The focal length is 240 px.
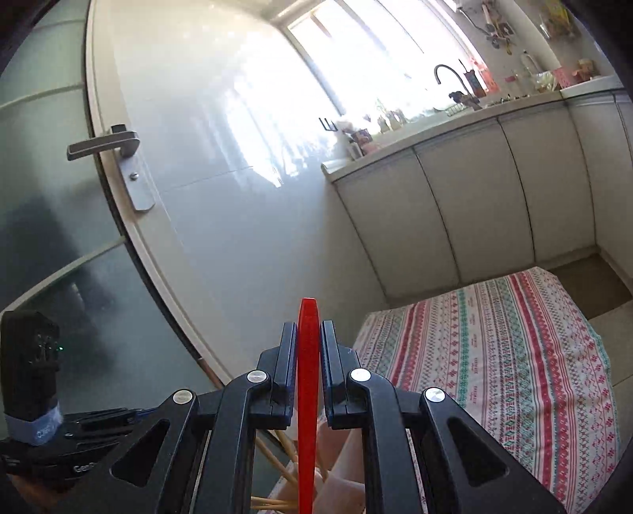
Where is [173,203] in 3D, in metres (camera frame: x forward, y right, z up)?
(0.468, -0.303, 0.143)

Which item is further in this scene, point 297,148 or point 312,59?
point 312,59

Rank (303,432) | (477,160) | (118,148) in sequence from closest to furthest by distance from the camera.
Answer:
(303,432) < (118,148) < (477,160)

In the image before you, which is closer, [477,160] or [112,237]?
[112,237]

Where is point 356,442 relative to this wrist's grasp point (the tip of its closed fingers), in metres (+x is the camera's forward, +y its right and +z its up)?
(0.112, 0.058, -0.183)

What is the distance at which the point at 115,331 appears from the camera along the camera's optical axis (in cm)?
24.4

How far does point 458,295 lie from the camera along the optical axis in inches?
22.49

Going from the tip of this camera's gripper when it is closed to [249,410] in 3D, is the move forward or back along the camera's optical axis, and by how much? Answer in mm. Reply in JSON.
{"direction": "back", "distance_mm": 64}

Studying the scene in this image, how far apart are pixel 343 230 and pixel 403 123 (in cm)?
88.4

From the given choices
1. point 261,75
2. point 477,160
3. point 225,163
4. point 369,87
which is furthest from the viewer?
point 369,87

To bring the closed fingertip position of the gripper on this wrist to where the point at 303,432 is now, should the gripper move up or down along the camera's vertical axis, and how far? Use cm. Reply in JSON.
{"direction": "down", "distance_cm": 4.9}

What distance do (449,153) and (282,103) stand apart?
753 mm

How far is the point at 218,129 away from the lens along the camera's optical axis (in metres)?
0.61

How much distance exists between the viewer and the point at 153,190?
321 mm

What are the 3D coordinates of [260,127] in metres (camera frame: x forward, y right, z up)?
(0.764, -0.178, 0.508)

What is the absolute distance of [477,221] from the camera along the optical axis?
812 millimetres

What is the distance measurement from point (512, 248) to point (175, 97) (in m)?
1.35

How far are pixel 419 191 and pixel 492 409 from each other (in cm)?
84.6

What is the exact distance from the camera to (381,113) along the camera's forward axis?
1.27m

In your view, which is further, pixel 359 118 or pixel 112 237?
pixel 359 118

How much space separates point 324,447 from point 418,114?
5.347 ft

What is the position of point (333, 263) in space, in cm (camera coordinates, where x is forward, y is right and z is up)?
(90.6, 9.0, 1.2)

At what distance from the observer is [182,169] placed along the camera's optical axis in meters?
0.50

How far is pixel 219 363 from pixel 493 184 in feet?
3.46

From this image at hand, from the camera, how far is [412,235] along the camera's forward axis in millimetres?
993

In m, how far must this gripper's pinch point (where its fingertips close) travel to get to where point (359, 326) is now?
0.87

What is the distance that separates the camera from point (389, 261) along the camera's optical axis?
3.640 ft
